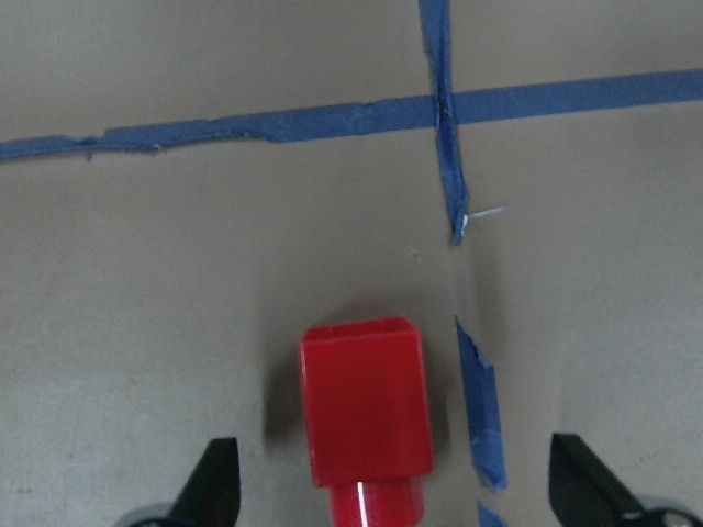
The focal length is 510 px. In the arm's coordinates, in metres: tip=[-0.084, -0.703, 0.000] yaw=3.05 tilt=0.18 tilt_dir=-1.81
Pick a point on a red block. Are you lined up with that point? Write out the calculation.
Red block: pixel (364, 406)
Spot straight below the gripper: (391, 447)
Offset right in the picture: about -0.010 m
Offset up in the picture: about 0.020 m
Picture right, in the arm's axes = (cos(yaw), sin(yaw)) = (cos(3.05), sin(3.05)) = (-0.996, 0.091)
Picture up, in the arm's axes = (-sin(yaw), cos(yaw)) = (-0.091, -0.996)
Move = offset right * picture right + offset up * picture up = -0.010 * (-0.996, 0.091) + 0.020 * (-0.091, -0.996) = (0.008, -0.021) m
Goal = tip + move = (-0.084, -0.703) + (0.008, -0.021) = (-0.076, -0.724) m
Distance to move = sqrt(0.008^2 + (-0.021)^2) = 0.022 m
Lined up (within 0.02 m)? 0.022 >= 0.02, so no
